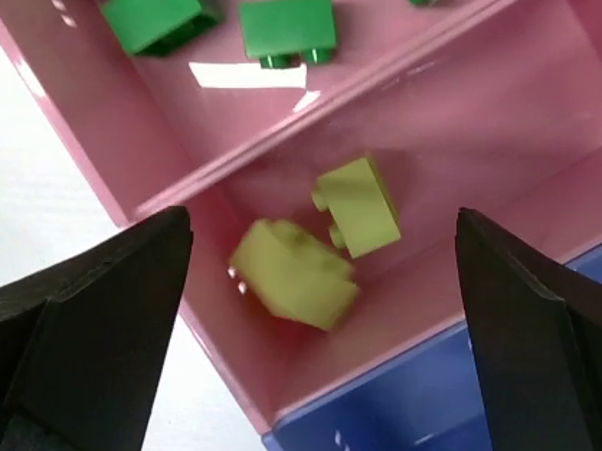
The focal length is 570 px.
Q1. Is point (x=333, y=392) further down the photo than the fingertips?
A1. yes

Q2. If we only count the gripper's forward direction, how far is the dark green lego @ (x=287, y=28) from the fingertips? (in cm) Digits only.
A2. 7.3

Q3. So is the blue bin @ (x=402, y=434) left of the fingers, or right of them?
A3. right

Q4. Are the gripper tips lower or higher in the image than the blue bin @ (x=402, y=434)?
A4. higher

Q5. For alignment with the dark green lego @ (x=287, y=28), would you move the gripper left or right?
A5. left

